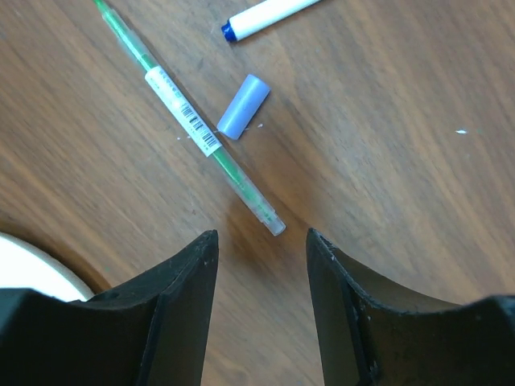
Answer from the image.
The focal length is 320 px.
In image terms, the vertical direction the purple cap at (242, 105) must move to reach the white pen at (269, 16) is up.
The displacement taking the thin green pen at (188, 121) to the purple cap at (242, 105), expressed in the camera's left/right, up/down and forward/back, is 1.0 in right, 0.2 in up and 0.1 in back.
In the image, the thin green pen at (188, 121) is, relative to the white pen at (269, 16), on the left.
